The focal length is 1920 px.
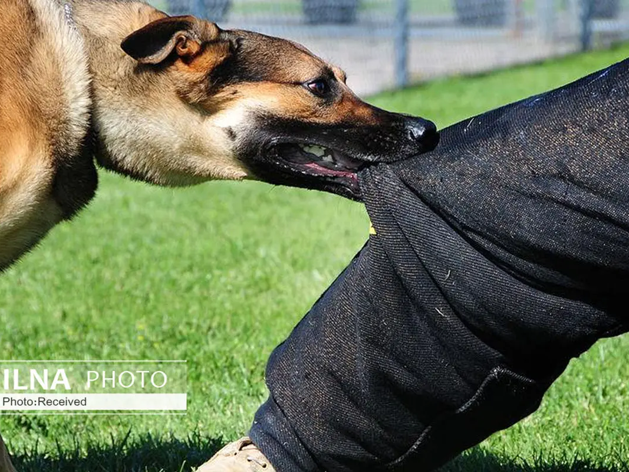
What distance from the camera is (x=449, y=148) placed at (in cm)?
496

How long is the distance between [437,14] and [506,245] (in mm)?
26611

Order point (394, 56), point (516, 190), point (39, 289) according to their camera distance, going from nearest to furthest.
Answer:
1. point (516, 190)
2. point (39, 289)
3. point (394, 56)

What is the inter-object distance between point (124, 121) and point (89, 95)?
26 centimetres

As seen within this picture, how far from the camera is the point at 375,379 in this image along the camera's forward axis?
524cm

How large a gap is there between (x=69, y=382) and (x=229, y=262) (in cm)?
332

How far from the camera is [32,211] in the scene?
19.3 feet

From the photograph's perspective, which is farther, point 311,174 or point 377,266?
point 311,174

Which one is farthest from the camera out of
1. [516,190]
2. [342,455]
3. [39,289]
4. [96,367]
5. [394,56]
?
[394,56]

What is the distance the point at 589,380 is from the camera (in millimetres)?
7814

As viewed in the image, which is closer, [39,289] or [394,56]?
[39,289]

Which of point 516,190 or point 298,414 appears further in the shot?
point 298,414

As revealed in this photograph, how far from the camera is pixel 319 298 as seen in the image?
5800 mm

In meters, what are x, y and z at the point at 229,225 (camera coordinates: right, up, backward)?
(-0.57, 0.07, -12.97)

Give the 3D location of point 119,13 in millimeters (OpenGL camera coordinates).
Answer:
(-655, 749, -6451)

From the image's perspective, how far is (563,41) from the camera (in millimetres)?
32802

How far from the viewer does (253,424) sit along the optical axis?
19.7 feet

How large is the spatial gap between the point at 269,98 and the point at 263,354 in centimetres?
227

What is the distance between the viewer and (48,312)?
31.4ft

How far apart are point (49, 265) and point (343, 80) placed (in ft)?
16.2

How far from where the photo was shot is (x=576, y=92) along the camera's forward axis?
15.2 feet

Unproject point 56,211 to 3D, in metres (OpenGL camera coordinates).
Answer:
(-0.83, 0.08, -6.17)

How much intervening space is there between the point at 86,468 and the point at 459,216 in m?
2.07
